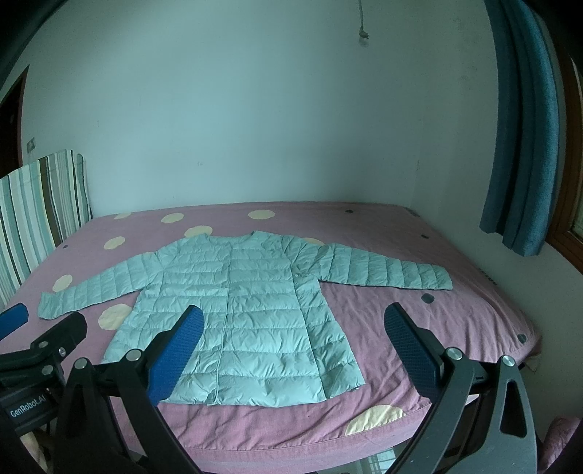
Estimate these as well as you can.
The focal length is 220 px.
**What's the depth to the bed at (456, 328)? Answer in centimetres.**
38.8

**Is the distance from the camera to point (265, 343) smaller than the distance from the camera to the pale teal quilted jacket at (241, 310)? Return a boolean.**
True

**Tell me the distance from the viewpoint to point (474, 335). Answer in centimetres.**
35.7

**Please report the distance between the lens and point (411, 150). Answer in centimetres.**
99.7

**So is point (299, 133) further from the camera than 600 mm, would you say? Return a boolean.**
True

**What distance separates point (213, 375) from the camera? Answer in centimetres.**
28.3

